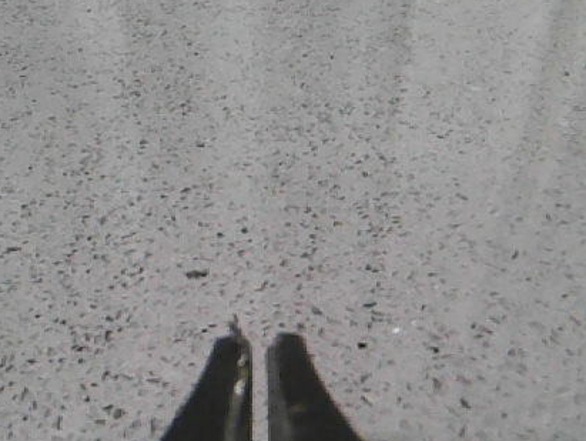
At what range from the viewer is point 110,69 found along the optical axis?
288mm

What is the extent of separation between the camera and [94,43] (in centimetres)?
30.7

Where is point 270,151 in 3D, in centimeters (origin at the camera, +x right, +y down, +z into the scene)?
(-0.8, -2.4, 24.1)

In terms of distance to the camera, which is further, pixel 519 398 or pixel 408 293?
pixel 408 293

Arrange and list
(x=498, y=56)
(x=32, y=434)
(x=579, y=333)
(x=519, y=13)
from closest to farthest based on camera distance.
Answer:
(x=32, y=434) → (x=579, y=333) → (x=498, y=56) → (x=519, y=13)

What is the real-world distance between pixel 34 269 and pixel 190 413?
0.396 ft

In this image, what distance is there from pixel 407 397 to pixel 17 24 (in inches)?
10.22

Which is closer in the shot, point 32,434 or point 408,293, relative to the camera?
point 32,434

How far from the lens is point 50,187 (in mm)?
222

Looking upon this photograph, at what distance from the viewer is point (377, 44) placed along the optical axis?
1.015ft

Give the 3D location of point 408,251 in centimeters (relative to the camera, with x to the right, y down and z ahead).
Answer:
(3.3, 0.9, 20.2)

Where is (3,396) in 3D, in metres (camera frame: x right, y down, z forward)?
(-0.066, 0.040, 0.159)

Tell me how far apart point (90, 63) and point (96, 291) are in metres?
0.141

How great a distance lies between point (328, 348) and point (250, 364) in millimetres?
74

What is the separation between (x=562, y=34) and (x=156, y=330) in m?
0.238

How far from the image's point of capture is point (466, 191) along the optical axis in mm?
224

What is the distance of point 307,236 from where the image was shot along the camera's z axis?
206 millimetres

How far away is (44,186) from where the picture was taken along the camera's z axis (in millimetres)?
223

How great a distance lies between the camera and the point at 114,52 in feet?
0.988

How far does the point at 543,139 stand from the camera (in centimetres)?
24.9

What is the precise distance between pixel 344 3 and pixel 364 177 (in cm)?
14.9

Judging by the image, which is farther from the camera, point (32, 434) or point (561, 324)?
point (561, 324)

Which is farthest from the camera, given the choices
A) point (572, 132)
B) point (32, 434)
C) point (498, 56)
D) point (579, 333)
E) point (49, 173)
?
point (498, 56)
